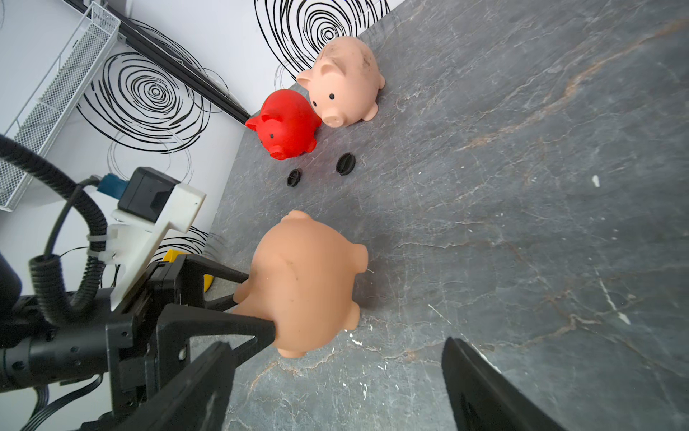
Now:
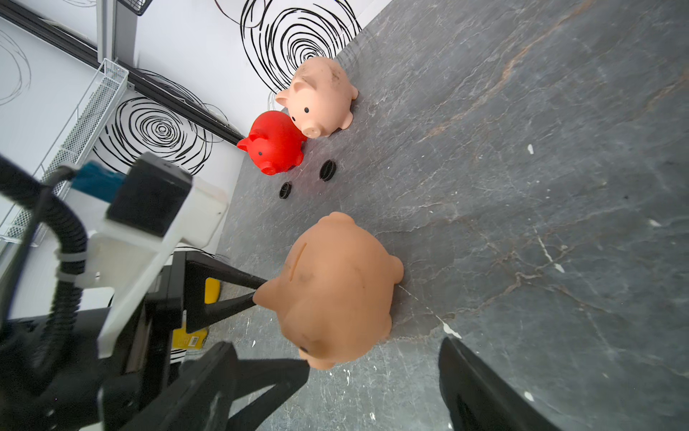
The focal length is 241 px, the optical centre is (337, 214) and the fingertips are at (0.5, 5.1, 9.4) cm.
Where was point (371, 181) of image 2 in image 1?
[398, 184]
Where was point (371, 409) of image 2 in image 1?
[391, 430]
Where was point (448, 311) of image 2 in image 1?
[486, 342]
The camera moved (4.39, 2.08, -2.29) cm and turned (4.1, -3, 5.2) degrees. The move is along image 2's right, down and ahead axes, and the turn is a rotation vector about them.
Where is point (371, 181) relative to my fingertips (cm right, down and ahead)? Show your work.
In image 1: (398, 184)
Lens distortion: small
Without the rotation = (398, 184) rotated by (-4.1, 3, -5.2) degrees = (409, 195)
Disparity in x = 409 - 371 = 38 px
Pixels from centre = 409 - 337 = 72 px
Depth = (focal length * move right - pixels from centre * move ahead) / disparity = (241 * 4.39 - 72 * (-2.29)) / 38 = (1057.99 - (-164.88)) / 38 = 1222.87 / 38 = 32.2 cm
Right of the camera ~ 4.5 cm
Down from the camera ~ -4.1 cm
Offset = (right, down, depth) - fingertips = (4.5, -4.1, 32.2) - (0.5, 5.1, 9.4) = (4.0, -9.2, 22.8) cm
Between the fingers? no
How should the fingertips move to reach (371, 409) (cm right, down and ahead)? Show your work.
In image 1: (391, 430)
Lens distortion: small
Without the rotation = (391, 430) rotated by (-4.1, 3, -5.2) degrees = (431, 460)
Disparity in x = 431 - 371 = 60 px
Pixels from centre = 431 - 337 = 94 px
Depth = (focal length * move right - pixels from centre * move ahead) / disparity = (241 * 4.39 - 94 * (-2.29)) / 60 = (1057.99 - (-215.26)) / 60 = 1273.25 / 60 = 21.2 cm
Right of the camera ~ 3.0 cm
Down from the camera ~ 16.0 cm
Offset = (right, down, depth) - fingertips = (3.0, 16.0, 21.2) - (0.5, 5.1, 9.4) = (2.5, 10.9, 11.8) cm
Between the fingers? no
